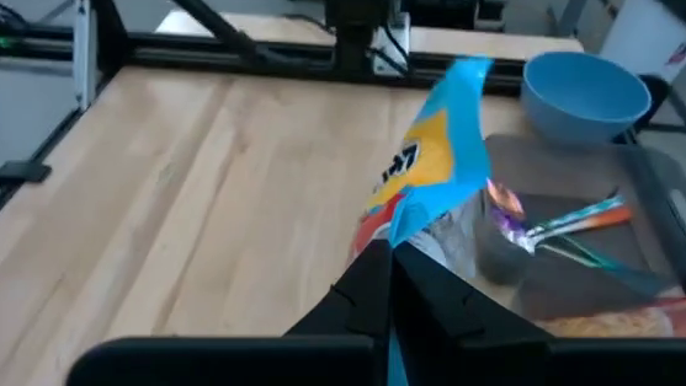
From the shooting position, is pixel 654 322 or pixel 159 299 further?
pixel 159 299

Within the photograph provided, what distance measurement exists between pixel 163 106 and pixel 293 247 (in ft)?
1.007

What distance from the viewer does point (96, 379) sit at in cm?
3.6

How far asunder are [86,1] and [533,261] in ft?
2.089

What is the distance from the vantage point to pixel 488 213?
38.4 centimetres

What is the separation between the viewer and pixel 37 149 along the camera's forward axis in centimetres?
52.8

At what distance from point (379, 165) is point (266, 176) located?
0.453ft

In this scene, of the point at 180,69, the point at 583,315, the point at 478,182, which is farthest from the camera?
the point at 180,69

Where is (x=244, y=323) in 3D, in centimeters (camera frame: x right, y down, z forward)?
(-8.9, 11.8, 36.3)

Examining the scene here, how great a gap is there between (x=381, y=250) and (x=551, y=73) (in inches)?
21.36

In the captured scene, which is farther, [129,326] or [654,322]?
[129,326]

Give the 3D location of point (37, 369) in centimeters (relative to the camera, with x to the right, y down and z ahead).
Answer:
(-25.4, 14.7, 33.6)

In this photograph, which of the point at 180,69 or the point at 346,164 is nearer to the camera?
the point at 346,164

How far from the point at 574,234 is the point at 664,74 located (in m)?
1.970

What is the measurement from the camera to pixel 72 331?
35.7 cm

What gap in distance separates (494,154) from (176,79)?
470mm

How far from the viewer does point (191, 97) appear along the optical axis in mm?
574

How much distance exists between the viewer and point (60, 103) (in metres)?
0.599

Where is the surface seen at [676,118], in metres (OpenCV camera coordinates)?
(1.607, -0.358, 1.866)

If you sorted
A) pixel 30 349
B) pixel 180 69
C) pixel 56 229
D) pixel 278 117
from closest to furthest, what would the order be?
pixel 30 349, pixel 56 229, pixel 278 117, pixel 180 69

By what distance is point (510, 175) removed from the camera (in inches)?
17.62

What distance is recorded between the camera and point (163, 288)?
38.5 cm

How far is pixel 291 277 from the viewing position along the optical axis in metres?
0.394
